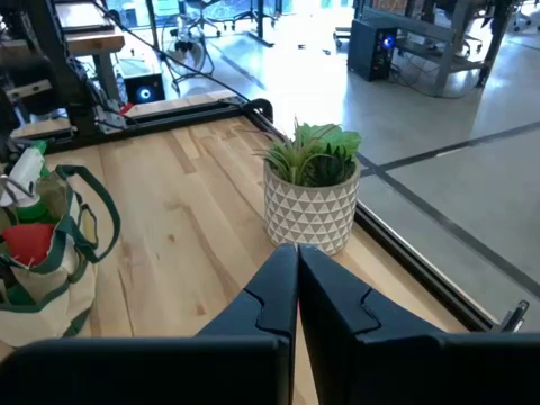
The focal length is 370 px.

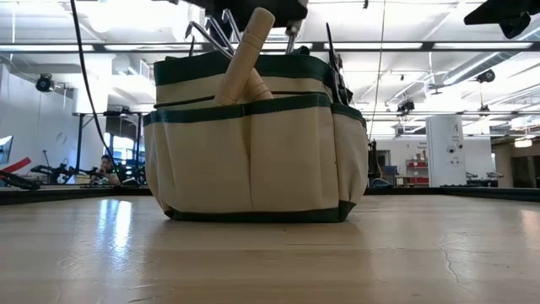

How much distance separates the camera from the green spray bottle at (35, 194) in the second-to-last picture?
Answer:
Approx. 425 mm.
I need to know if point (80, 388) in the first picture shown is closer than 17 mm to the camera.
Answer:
Nope.
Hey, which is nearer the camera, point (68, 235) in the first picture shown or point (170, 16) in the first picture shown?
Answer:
Point (68, 235) in the first picture shown.
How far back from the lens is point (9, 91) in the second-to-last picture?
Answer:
Approx. 363 mm.
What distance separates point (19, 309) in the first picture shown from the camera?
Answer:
Approx. 341 mm.
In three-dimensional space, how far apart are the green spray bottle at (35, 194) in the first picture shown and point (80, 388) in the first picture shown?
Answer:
Approx. 468 mm.
